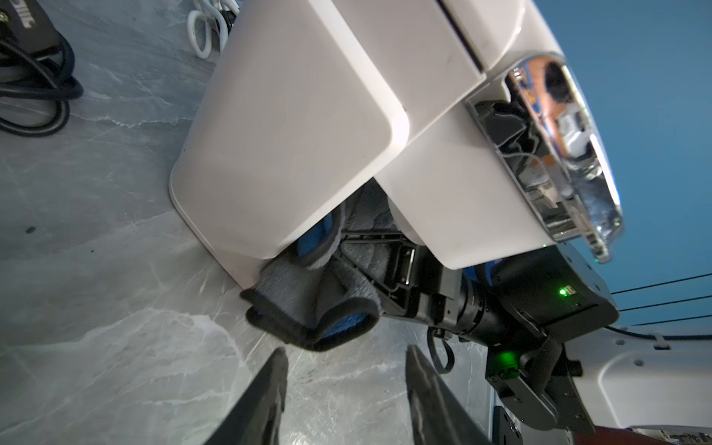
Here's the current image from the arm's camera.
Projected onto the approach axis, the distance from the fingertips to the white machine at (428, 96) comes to 46 mm.
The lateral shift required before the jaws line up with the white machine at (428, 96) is 32 mm to the right.
